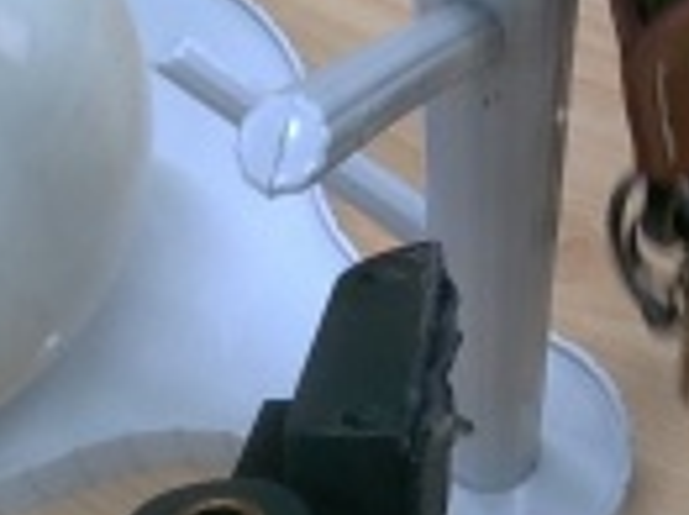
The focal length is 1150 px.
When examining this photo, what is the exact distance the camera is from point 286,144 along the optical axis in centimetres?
8.3

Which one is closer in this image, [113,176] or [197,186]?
[113,176]

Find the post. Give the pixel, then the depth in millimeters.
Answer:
[497,44], 125 millimeters

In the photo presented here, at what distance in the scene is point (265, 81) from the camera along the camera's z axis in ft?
0.97

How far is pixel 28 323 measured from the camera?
0.20 meters

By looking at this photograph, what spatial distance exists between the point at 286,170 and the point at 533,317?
105 mm

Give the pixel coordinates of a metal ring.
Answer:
(670, 218)

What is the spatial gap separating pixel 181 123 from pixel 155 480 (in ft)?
0.30

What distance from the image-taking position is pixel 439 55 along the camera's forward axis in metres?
0.11

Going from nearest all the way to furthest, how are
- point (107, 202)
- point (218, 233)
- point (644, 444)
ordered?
point (107, 202)
point (644, 444)
point (218, 233)

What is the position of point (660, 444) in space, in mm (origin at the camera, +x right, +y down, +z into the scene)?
(69, 41, 241)

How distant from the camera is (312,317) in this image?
254mm

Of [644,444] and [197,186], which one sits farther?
[197,186]

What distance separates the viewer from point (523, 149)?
0.475 feet

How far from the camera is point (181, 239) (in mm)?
270

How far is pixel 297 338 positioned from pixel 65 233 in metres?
0.07

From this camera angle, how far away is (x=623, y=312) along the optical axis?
0.855 feet

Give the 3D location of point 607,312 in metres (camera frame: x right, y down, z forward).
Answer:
(0.062, 0.013, 0.261)

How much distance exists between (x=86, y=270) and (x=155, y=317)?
0.05m
